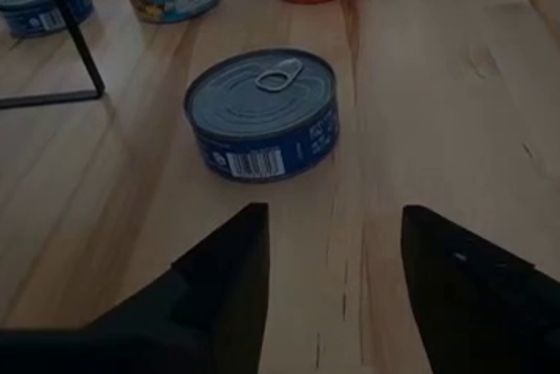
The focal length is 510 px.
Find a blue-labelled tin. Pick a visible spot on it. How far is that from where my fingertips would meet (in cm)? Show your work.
Where the fingertips would meet: pixel (343, 231), depth ~ 11.0 cm
Blue-labelled tin: pixel (261, 113), depth ~ 26.5 cm
Ahead = object depth - fingertip depth = 26.5 - 11.0 = 15.5 cm
Right of the fingertips ~ -2.8 cm
Down from the fingertips ~ -3.4 cm
Total distance = sqrt(ahead**2 + right**2 + down**2) = sqrt(15.5**2 + (-2.8)**2 + (-3.4)**2) = 16.1 cm
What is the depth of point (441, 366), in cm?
8.6
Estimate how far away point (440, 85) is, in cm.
31.4
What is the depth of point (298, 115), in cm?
25.8
